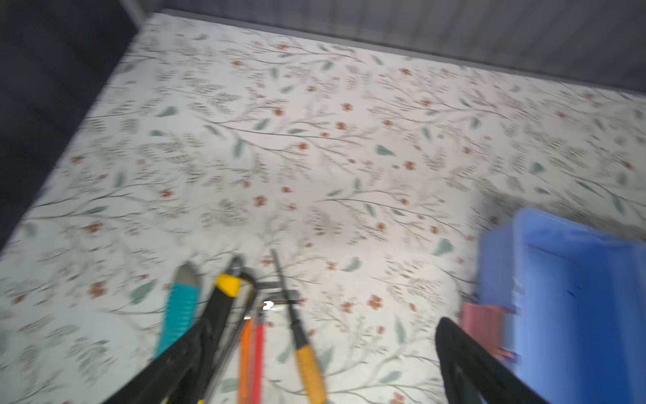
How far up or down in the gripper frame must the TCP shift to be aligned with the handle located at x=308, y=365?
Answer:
16.4 cm down
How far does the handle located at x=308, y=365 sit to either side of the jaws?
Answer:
1.4 cm left
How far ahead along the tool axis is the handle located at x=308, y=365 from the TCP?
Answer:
about 8.1 cm
